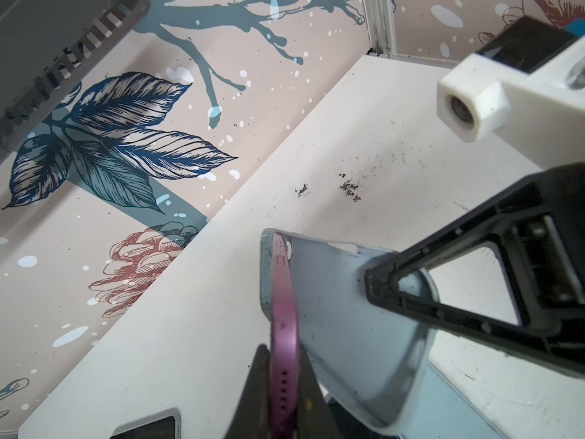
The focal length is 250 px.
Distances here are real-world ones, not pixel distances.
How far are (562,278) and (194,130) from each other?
1.643 ft

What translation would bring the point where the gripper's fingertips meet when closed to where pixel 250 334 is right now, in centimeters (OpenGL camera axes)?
(-6.3, -12.2, -29.6)

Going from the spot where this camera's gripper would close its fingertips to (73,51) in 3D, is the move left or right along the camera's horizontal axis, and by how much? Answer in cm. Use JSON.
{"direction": "left", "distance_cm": 19.3}

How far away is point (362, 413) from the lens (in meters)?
0.112

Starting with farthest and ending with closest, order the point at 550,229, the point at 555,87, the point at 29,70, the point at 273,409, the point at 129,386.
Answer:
the point at 129,386, the point at 29,70, the point at 555,87, the point at 550,229, the point at 273,409

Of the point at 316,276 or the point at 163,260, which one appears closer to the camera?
the point at 316,276

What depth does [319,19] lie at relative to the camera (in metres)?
0.499

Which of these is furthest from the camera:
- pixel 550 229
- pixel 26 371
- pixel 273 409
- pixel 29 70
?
pixel 26 371

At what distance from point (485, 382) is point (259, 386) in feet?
0.996

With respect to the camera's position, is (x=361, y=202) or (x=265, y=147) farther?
(x=265, y=147)

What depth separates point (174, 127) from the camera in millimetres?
440

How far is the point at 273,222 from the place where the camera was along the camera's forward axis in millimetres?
473

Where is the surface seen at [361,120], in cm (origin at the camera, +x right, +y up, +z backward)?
(13.7, 18.4, -49.6)

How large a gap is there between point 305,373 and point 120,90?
0.464 metres

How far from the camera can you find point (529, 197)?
0.318ft

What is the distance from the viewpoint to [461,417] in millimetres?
261

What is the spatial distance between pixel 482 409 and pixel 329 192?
319 millimetres

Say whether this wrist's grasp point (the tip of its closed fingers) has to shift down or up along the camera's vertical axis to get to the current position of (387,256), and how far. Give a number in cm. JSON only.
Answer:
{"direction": "up", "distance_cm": 3.1}

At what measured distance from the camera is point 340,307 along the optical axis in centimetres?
12.9

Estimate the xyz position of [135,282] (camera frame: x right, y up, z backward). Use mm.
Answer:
(-352, -131, -536)

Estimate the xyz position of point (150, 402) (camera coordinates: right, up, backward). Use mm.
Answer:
(-241, -290, -410)

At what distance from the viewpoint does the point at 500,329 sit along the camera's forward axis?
0.093 metres

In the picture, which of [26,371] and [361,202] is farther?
[26,371]

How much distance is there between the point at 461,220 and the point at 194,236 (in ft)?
1.802

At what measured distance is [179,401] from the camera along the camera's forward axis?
0.391m

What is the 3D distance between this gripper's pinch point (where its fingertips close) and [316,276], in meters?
0.050

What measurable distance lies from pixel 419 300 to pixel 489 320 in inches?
0.90
